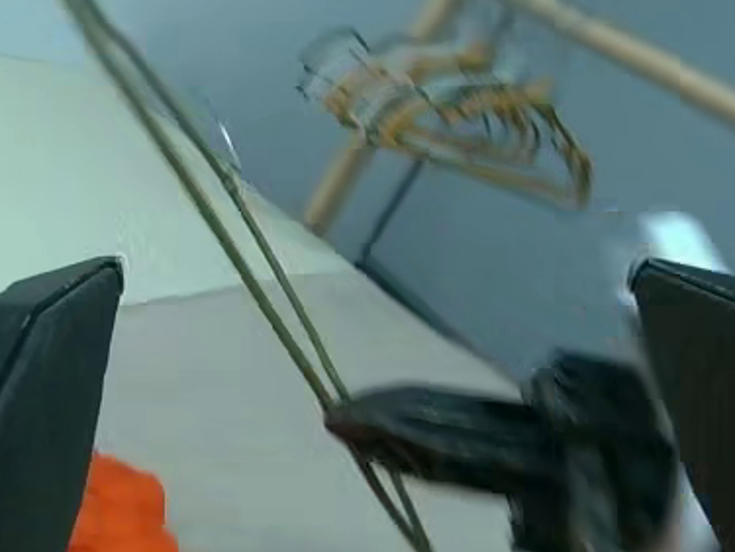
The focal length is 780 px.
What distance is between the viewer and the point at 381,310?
0.729 metres

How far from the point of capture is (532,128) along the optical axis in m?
0.760

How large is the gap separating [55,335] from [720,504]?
2.89 inches

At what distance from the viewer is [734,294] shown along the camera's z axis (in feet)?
0.286

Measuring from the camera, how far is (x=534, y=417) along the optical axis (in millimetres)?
278

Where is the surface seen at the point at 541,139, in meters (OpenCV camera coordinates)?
(0.173, -0.137, 0.783)

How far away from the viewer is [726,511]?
0.284 feet

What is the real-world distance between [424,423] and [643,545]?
0.263ft

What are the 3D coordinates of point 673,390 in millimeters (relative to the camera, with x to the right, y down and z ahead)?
(37, 14, 97)

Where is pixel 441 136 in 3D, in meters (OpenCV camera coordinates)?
(0.065, -0.125, 0.692)

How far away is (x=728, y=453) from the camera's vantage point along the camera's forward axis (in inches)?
3.37

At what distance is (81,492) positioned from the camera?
3.43 inches

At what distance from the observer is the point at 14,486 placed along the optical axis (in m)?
0.067

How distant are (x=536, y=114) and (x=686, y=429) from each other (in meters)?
0.687

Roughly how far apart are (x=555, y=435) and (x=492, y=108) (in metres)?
0.501

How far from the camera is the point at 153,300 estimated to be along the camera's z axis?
19.65 inches

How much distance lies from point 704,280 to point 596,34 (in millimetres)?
641
